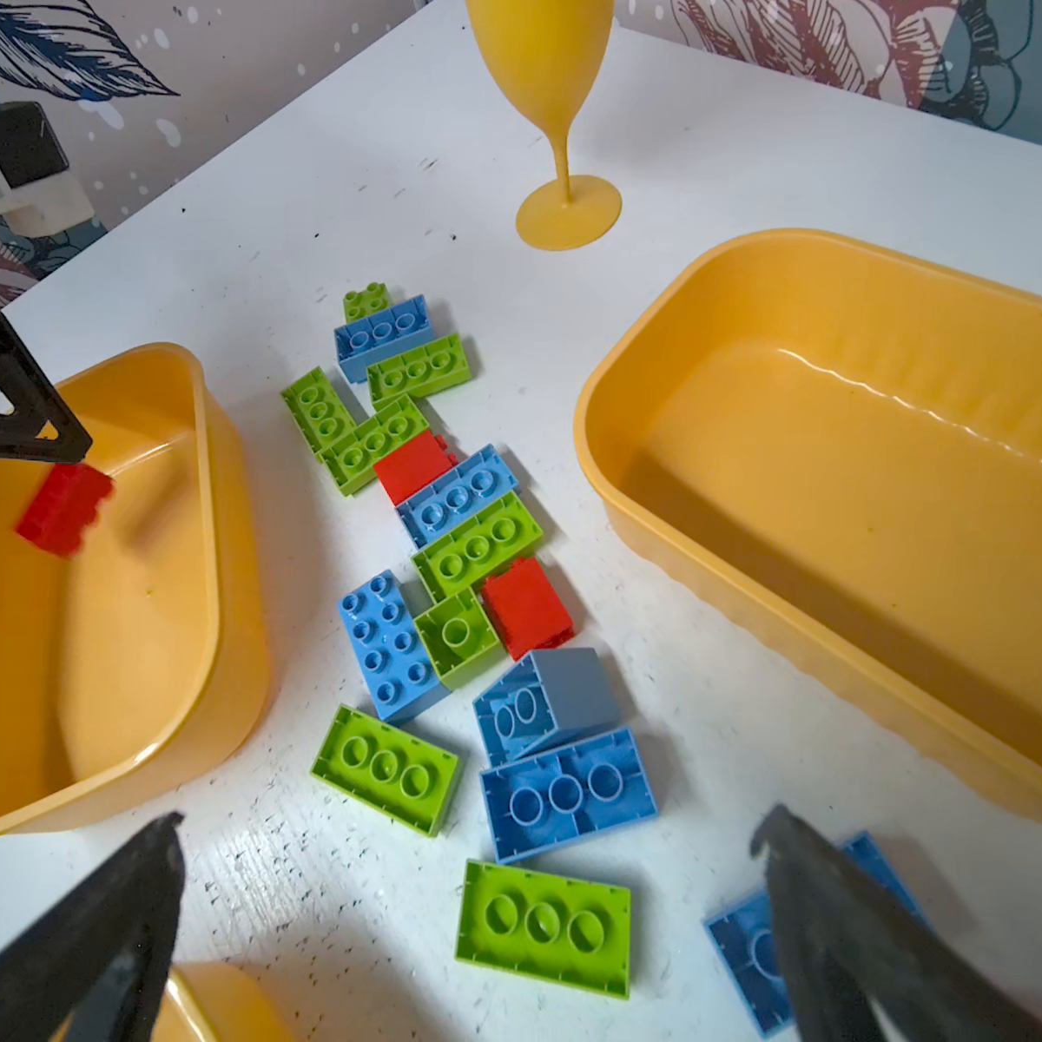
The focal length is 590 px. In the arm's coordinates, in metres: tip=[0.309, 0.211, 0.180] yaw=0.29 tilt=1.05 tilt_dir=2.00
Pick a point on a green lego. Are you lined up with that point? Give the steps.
Green lego: at (544, 927)
Spot straight below the gripper: (567, 881)
Error right in the image ≈ -0.011 m
Error up in the image ≈ -0.015 m
Image right, in the arm's axes = (cos(yaw), sin(yaw)) = (cos(0.29), sin(0.29)) = (0.958, 0.286)
Image up, in the arm's axes = (-sin(yaw), cos(yaw)) = (-0.286, 0.958)
Move = error right · image right + error up · image up = -0.011 · (0.958, 0.286) + (-0.015) · (-0.286, 0.958) = (-0.006, -0.018) m
Goal = tip + move = (0.309, 0.211) + (-0.006, -0.018) = (0.303, 0.193) m
Distance to move = √((-0.006)² + (-0.018)²) = 0.019 m
Lined up (within 0.02 m)? 0.019 < 0.02, so yes
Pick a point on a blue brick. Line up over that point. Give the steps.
Blue brick: at (579, 790)
Spot straight below the gripper: (567, 881)
Error right in the image ≈ 0.008 m
Error up in the image ≈ 0.028 m
Image right, in the arm's axes = (cos(yaw), sin(yaw)) = (cos(0.29), sin(0.29)) = (0.958, 0.286)
Image up, in the arm's axes = (-sin(yaw), cos(yaw)) = (-0.286, 0.958)
Move = error right · image right + error up · image up = 0.008 · (0.958, 0.286) + 0.028 · (-0.286, 0.958) = (0.000, 0.029) m
Goal = tip + move = (0.309, 0.211) + (0.000, 0.029) = (0.309, 0.240) m
Distance to move = √(0.000² + 0.029²) = 0.029 m
Lined up already (within 0.02 m)? 0.029 ≥ 0.02, so no
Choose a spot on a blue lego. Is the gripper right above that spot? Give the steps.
Blue lego: at (405, 689)
Spot straight below the gripper: (567, 881)
Error right in the image ≈ -0.066 m
Error up in the image ≈ 0.071 m
Image right, in the arm's axes = (cos(yaw), sin(yaw)) = (cos(0.29), sin(0.29)) = (0.958, 0.286)
Image up, in the arm's axes = (-sin(yaw), cos(yaw)) = (-0.286, 0.958)
Move = error right · image right + error up · image up = -0.066 · (0.958, 0.286) + 0.071 · (-0.286, 0.958) = (-0.084, 0.049) m
Goal = tip + move = (0.309, 0.211) + (-0.084, 0.049) = (0.225, 0.260) m
Distance to move = √((-0.084)² + 0.049²) = 0.097 m
Lined up (within 0.02 m)? 0.097 ≥ 0.02, so no
